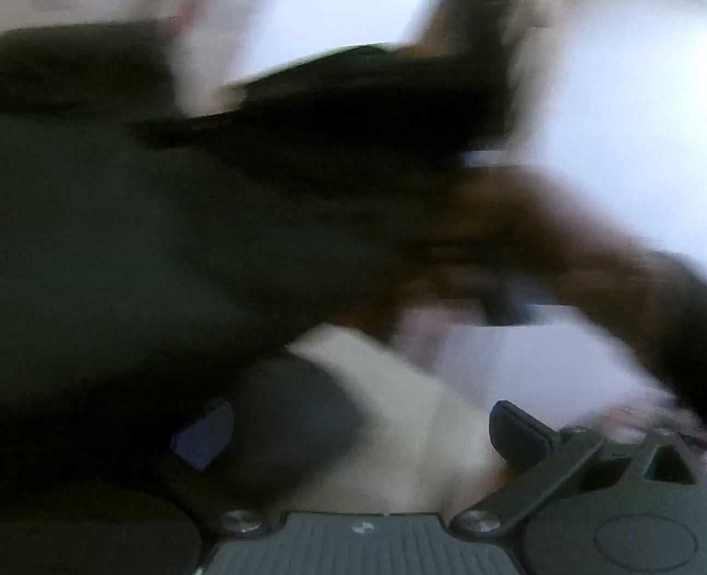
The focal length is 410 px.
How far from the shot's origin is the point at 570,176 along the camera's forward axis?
1470 mm

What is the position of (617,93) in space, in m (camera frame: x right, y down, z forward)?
(1.136, -0.858, 1.355)

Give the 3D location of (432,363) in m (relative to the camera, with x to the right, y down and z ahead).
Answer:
(0.331, 0.318, 1.670)

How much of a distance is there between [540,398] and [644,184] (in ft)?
3.328

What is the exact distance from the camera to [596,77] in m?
1.385

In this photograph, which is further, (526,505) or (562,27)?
(562,27)

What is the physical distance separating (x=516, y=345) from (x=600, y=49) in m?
1.412

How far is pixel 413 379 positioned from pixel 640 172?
146.2cm

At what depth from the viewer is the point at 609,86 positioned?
53.84 inches

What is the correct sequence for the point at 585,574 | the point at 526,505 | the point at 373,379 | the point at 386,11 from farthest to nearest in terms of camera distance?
the point at 386,11 → the point at 373,379 → the point at 526,505 → the point at 585,574

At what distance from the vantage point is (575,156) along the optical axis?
4.764 ft

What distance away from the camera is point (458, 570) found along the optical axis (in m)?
0.046

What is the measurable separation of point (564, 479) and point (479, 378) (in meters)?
1.682

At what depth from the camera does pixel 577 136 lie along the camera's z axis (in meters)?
1.440

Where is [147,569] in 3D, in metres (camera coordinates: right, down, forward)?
(-0.030, 0.040, 0.043)

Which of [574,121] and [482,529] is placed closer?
[482,529]

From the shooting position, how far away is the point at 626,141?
1.357 meters

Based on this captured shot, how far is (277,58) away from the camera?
769mm

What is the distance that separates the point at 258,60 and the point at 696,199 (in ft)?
5.601

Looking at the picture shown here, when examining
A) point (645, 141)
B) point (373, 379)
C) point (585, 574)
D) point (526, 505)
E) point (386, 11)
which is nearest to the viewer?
point (585, 574)

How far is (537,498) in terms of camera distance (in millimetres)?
63

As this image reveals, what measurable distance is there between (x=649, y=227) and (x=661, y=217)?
74 millimetres

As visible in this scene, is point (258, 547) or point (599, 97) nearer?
point (258, 547)
